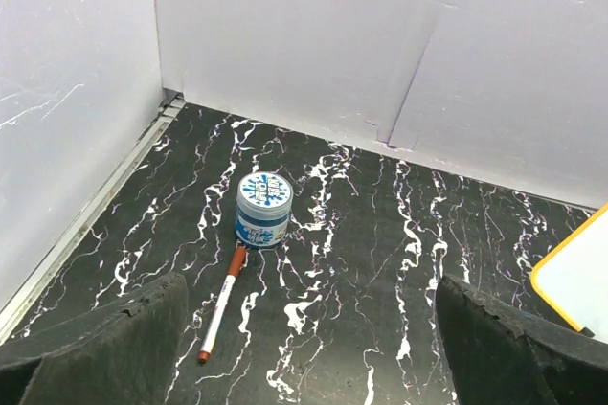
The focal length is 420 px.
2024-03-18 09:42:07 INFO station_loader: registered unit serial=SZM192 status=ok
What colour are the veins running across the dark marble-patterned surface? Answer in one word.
White
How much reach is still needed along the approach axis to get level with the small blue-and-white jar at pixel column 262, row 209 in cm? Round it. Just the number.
24
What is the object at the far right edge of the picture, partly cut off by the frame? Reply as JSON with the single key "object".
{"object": "white board with a yellow border"}
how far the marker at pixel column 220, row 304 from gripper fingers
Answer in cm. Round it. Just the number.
31
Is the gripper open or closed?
It is open
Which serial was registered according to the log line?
SZM192
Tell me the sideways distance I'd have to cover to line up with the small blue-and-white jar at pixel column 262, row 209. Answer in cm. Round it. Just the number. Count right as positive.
-6
